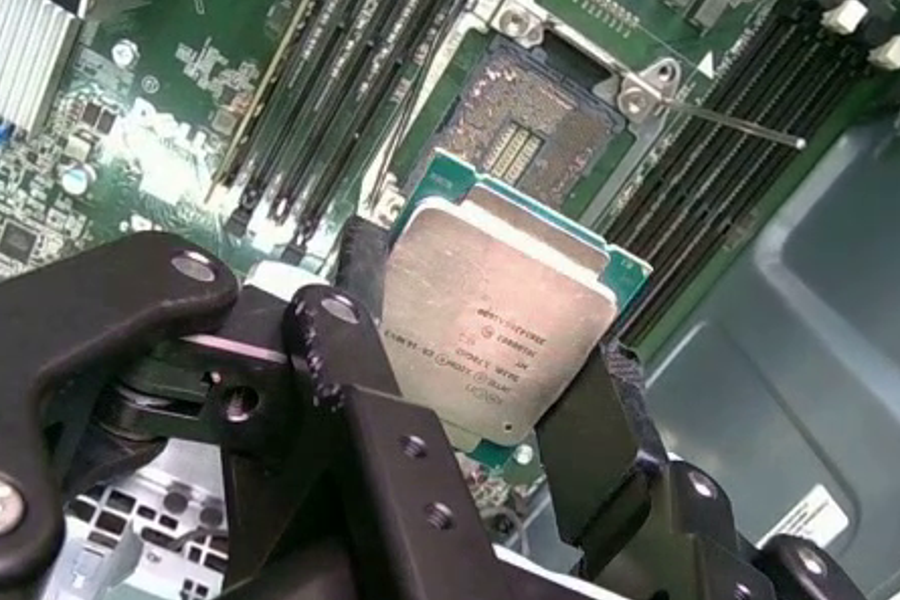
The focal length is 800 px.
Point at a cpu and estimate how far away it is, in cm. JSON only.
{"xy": [498, 312], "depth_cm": 14.4}
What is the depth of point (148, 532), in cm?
33.1
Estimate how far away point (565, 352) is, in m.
0.15
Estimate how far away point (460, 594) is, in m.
0.07
